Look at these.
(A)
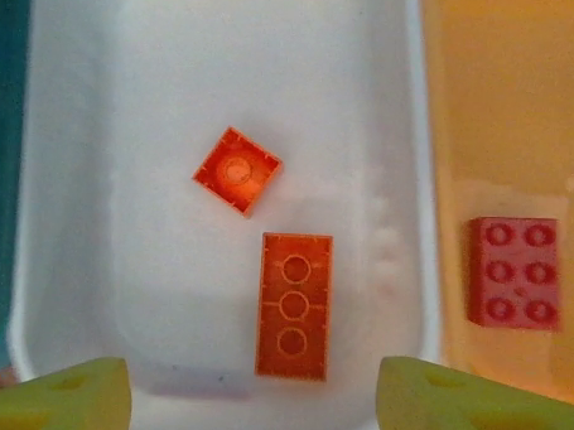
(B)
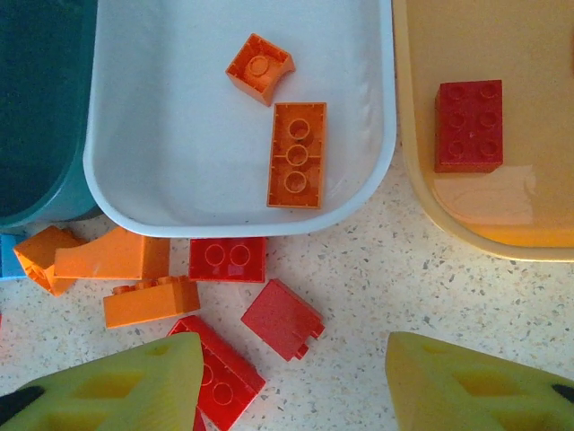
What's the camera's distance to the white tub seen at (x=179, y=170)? 243 mm
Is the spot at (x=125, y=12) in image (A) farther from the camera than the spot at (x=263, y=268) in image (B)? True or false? True
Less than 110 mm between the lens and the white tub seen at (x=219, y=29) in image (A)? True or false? False
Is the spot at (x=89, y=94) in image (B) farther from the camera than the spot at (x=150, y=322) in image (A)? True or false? False
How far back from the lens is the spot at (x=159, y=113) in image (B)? 245 mm
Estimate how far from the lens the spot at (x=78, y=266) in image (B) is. 220 mm
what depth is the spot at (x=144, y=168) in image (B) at 228 mm
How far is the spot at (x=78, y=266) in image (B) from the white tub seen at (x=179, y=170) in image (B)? 88 mm
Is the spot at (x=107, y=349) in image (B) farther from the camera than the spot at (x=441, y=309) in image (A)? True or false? True
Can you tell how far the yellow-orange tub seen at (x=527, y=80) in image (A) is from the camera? 247 mm
